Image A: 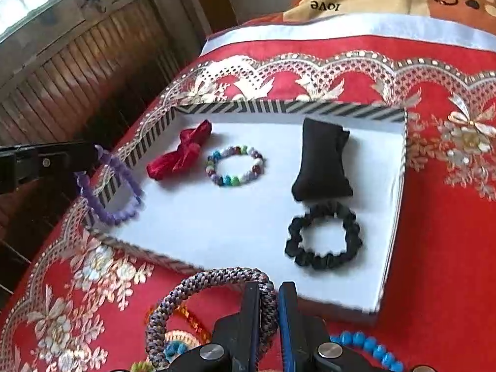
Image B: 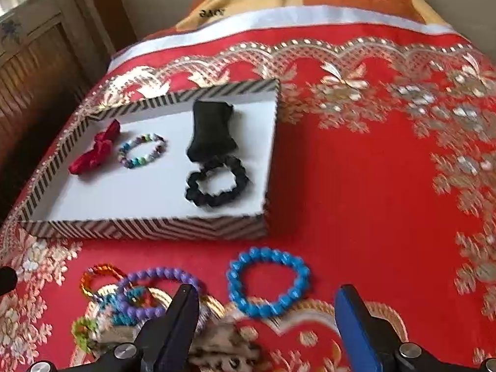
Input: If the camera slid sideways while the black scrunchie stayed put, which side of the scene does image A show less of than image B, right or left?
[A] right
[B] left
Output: A
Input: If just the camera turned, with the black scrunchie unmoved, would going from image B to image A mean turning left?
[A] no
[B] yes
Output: B
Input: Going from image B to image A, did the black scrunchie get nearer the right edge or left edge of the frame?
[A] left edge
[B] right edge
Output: B
